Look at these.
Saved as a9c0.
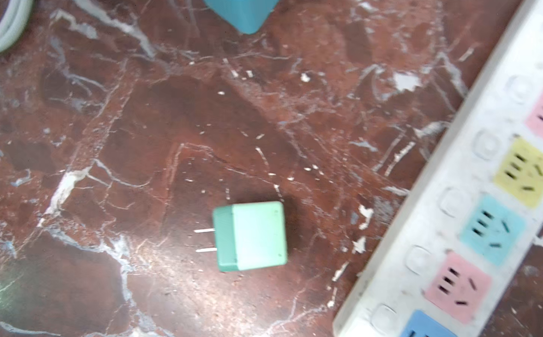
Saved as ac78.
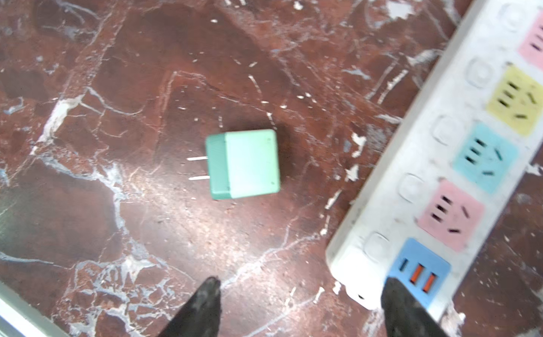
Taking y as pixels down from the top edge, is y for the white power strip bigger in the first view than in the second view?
yes
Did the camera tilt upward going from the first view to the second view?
no
